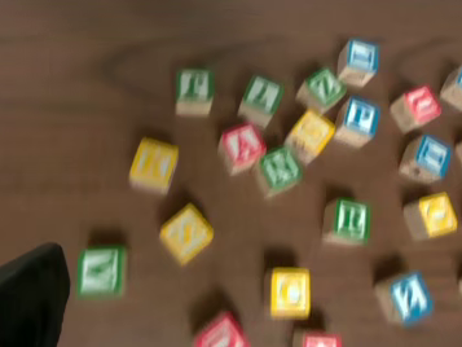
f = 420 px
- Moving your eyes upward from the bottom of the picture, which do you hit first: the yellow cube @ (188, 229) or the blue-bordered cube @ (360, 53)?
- the yellow cube
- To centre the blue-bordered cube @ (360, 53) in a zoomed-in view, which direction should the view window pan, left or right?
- right
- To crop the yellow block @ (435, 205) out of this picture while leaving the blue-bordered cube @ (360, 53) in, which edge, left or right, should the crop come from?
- right
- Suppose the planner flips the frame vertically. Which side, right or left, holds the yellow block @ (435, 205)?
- right
